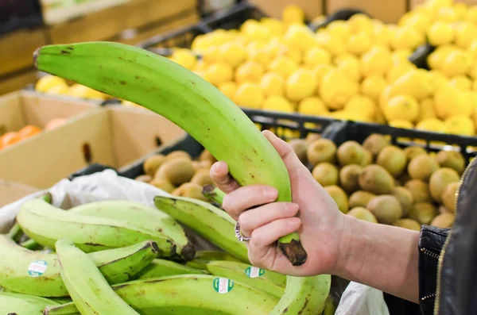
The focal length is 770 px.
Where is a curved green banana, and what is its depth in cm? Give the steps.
Position in the image: (180, 109)
Edges: (44, 47), (306, 256)
Apparent size = sqrt((306 - 44)^2 + (256 - 47)^2) = 335 px
Physical size ≈ 29.8 cm
Depth = focal length * physical size / apparent size = 770 * 29.8 / 335 = 68.5 cm
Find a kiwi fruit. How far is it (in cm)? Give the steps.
Position in the image: (176, 171)
Edges: (156, 174), (193, 169)
Apparent size = sqrt((193 - 156)^2 + (174 - 169)^2) = 37 px
Physical size ≈ 5.3 cm
Depth = focal length * physical size / apparent size = 770 * 5.3 / 37 = 110.3 cm
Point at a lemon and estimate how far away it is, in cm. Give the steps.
Position in the image: (337, 90)
Edges: (332, 109), (341, 71)
Apparent size = sqrt((341 - 332)^2 + (109 - 71)^2) = 39 px
Physical size ≈ 6.7 cm
Depth = focal length * physical size / apparent size = 770 * 6.7 / 39 = 132.3 cm
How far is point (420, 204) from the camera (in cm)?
102.8
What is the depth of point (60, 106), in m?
1.478
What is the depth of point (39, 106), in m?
1.501
